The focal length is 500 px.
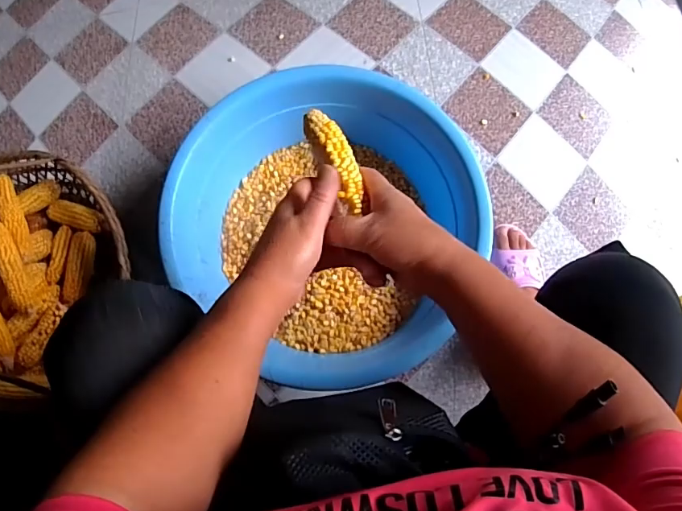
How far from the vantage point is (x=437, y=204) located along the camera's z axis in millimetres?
762

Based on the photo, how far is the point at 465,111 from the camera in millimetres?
866

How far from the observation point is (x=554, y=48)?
34.78 inches

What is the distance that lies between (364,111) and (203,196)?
0.281 meters

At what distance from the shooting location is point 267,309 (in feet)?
1.225

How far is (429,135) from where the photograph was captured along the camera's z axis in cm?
70.0

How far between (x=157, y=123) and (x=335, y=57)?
359mm

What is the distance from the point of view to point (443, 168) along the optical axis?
2.320 feet

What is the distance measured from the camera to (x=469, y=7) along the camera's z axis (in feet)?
2.953

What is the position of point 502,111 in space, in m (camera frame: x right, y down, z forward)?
(0.310, -0.264, 0.865)

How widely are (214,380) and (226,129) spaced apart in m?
0.460

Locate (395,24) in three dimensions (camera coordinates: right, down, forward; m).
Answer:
(0.121, -0.450, 0.893)

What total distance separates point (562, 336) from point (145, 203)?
29.27 inches

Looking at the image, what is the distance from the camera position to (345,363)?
2.268ft

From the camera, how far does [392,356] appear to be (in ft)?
2.236

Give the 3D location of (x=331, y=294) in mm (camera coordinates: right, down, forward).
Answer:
(-13, 57, 729)
